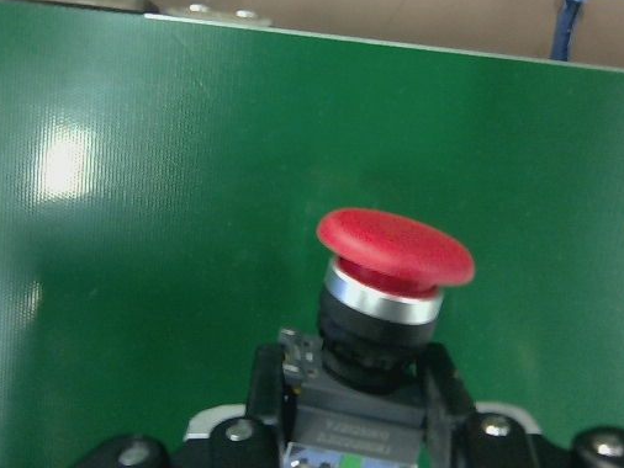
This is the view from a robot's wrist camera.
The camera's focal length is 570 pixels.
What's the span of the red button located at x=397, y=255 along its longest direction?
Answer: Roughly 4.0 centimeters
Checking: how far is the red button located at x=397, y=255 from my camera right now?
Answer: Roughly 13.6 centimeters
